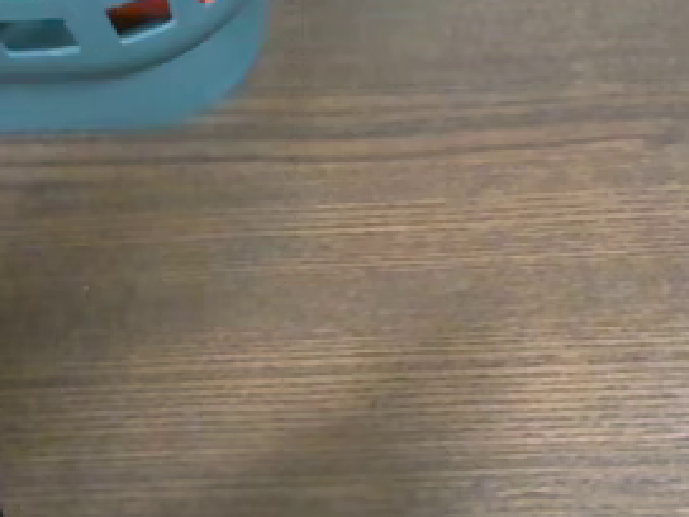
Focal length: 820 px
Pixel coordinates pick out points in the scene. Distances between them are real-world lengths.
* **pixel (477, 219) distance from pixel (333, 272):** 4.5 centimeters
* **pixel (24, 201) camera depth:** 26.9 centimeters
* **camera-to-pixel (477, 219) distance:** 24.1 centimeters
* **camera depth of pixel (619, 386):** 20.7 centimeters
